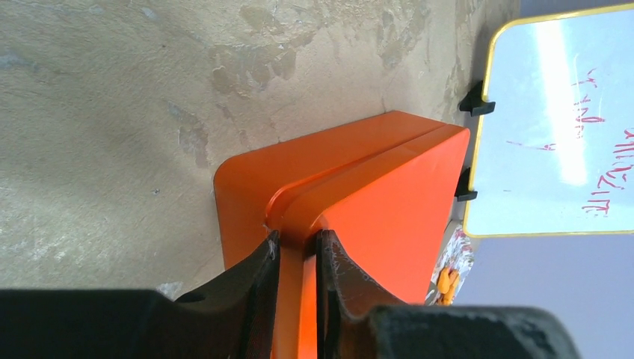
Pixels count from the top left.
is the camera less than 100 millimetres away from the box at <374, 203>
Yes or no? no
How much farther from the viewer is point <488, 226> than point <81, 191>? about 395 millimetres
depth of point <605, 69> about 365 millimetres
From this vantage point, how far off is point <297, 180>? about 159 millimetres
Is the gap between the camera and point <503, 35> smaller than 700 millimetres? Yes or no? yes
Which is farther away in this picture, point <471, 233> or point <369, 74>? point <471, 233>
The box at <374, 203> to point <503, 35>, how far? about 309 millimetres
